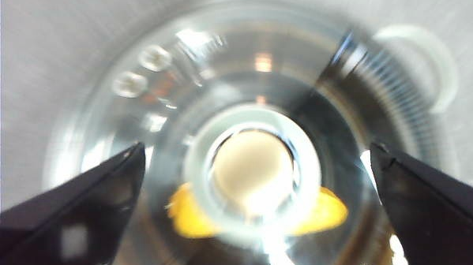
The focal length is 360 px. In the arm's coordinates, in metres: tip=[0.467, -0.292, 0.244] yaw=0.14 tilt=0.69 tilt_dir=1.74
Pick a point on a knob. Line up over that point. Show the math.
Knob: at (253, 165)
Where the gripper would land: (260, 163)
Gap right in the picture ~ -0.003 m
Gap up in the picture ~ -0.001 m
Picture right, in the arm's axes = (cos(yaw), sin(yaw)) = (cos(0.14), sin(0.14)) = (0.990, 0.140)
Picture up, in the arm's axes = (-sin(yaw), cos(yaw)) = (-0.140, 0.990)
Move = gap right * picture right + gap up * picture up = -0.003 * (0.990, 0.140) + (-0.001) * (-0.140, 0.990) = (-0.003, -0.001) m
Target = tip + move = (0.467, -0.292) + (-0.003, -0.001) = (0.464, -0.293) m
Distance to move = sqrt((-0.003)**2 + (-0.001)**2) = 0.003 m
Lined up to begin with (within 0.02 m)? 0.003 < 0.02, so yes
